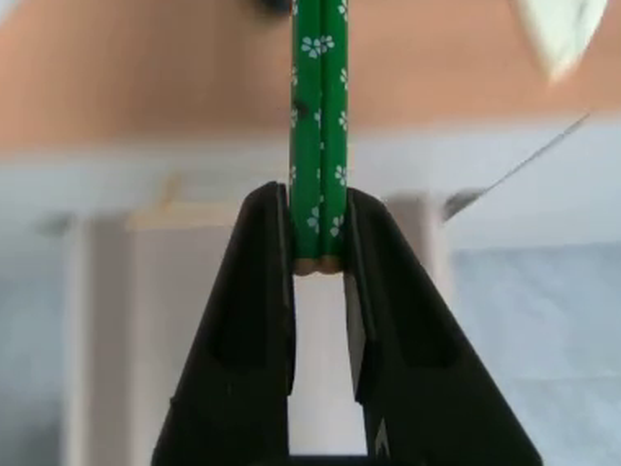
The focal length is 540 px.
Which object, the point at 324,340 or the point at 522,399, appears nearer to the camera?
the point at 324,340

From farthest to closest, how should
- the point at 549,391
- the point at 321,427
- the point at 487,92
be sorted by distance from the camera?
the point at 549,391
the point at 321,427
the point at 487,92

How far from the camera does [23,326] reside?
995 millimetres

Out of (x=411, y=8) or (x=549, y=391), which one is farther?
(x=549, y=391)

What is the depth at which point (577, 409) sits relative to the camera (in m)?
0.97

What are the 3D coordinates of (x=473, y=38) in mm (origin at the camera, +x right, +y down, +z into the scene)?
(79, -95, 264)

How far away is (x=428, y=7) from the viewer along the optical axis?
0.27 meters

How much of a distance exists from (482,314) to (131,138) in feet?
2.80

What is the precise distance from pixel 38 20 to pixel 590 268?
999mm

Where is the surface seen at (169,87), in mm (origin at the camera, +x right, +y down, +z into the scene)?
(-71, -73, 261)

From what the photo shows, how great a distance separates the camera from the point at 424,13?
267mm

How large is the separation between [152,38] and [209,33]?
3.0 centimetres

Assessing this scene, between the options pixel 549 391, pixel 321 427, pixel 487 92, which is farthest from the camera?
pixel 549 391

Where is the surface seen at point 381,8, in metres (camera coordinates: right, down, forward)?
(0.036, -0.113, 0.269)

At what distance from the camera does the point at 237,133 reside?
0.26 m

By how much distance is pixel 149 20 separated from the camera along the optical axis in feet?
0.88

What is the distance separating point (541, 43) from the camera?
0.846ft

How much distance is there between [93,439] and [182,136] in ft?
1.19

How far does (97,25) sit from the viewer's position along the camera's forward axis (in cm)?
26.6

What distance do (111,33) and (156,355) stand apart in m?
0.44

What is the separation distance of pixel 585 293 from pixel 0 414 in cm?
110.2

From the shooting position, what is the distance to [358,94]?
0.856 ft

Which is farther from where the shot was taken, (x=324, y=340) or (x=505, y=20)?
(x=324, y=340)
